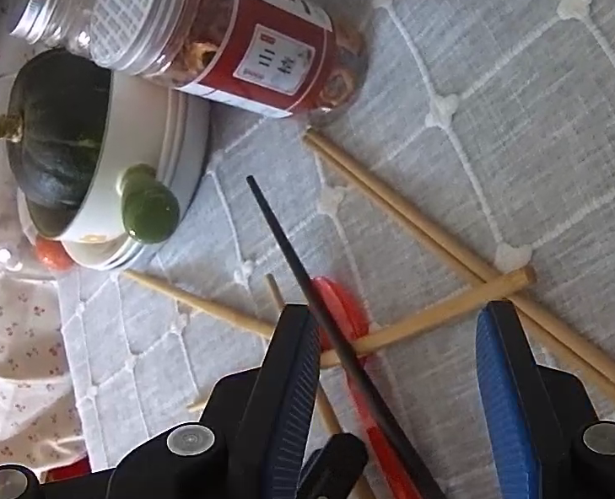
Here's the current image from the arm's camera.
Operator: Identify whichever of the point at (x=569, y=280) and the point at (x=423, y=115) lies farther from the camera.
Robot: I'd go with the point at (x=423, y=115).
Operator: what is distance of the point at (x=256, y=451) to the camera
Report lengths in cm.
Robot: Around 8.3 cm.
Operator: Estimate the distance from the camera to the point at (x=2, y=196). Report lengths in cm.
Robot: Somewhere near 47.8 cm.
Operator: Can you tell how far the point at (x=124, y=440) is from the camera (cm)?
Robot: Roughly 44.2 cm from the viewpoint.
Operator: From where this photo was taken, how far away is the point at (x=293, y=43) (cm)?
Robot: The camera is 26.2 cm from the point at (x=293, y=43).
Operator: Depth of the point at (x=290, y=482) from the viewer (cm)?
Robot: 8.8 cm, roughly.
Operator: Distance of the point at (x=423, y=115) relative to the point at (x=124, y=440) (cm)?
Robot: About 33.3 cm.
